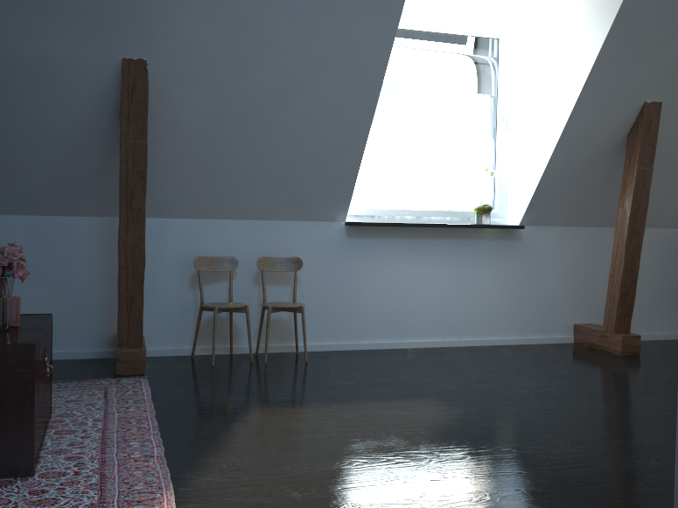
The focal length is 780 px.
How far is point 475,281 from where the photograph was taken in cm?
604

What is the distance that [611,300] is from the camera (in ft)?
19.2

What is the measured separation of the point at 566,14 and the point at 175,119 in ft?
9.38

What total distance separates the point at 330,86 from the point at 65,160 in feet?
5.63

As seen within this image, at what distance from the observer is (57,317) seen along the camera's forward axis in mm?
5191

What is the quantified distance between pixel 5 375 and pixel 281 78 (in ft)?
8.54

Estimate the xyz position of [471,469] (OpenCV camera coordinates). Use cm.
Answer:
(52, 84, 302)

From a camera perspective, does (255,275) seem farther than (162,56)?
Yes

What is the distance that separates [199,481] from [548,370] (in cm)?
294

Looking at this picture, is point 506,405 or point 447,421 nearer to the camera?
point 447,421

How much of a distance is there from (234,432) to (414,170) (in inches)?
758

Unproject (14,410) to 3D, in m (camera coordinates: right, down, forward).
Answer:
(-1.18, 0.57, 2.85)

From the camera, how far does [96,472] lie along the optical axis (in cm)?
293

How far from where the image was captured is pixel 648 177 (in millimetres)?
5620

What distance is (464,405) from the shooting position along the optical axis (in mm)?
4090

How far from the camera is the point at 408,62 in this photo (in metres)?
11.7

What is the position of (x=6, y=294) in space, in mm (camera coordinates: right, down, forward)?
(-1458, 176, 3446)

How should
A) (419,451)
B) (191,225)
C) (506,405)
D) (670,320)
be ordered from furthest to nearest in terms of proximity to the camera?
(670,320) > (191,225) > (506,405) > (419,451)

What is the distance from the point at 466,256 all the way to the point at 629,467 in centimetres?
305

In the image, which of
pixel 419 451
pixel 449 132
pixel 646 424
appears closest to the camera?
pixel 419 451

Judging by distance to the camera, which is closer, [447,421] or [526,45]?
[447,421]

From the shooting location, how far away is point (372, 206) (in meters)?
5.99

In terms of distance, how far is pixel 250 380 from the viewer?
462cm
